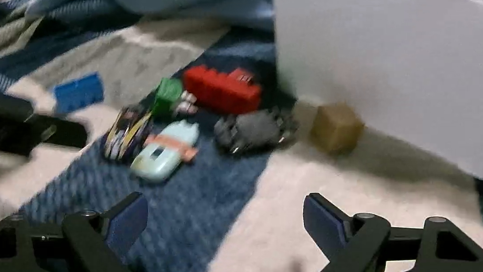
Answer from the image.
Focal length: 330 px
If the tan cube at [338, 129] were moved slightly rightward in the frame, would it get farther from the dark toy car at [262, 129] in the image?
yes
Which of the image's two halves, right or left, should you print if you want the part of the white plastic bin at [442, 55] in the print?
right
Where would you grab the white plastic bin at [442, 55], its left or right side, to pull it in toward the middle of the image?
left
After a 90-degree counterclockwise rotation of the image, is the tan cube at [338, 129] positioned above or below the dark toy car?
above
